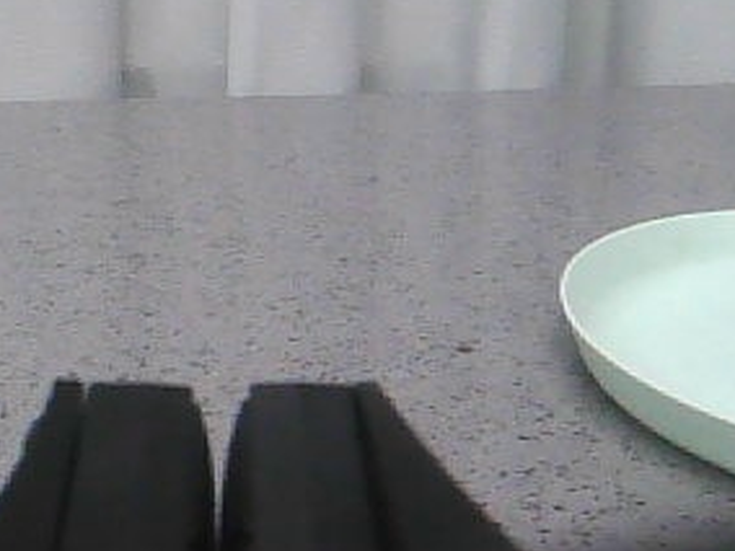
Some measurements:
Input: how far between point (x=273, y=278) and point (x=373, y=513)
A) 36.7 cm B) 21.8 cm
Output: A
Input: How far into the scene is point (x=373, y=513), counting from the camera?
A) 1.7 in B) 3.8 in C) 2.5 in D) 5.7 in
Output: B
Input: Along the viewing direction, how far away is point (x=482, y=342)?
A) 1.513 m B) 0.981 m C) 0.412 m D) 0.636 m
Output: C
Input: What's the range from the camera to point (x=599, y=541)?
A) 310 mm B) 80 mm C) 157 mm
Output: A
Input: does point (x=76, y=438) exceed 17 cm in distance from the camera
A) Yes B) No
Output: B
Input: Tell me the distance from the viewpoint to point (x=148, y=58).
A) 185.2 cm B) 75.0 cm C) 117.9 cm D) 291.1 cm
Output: B
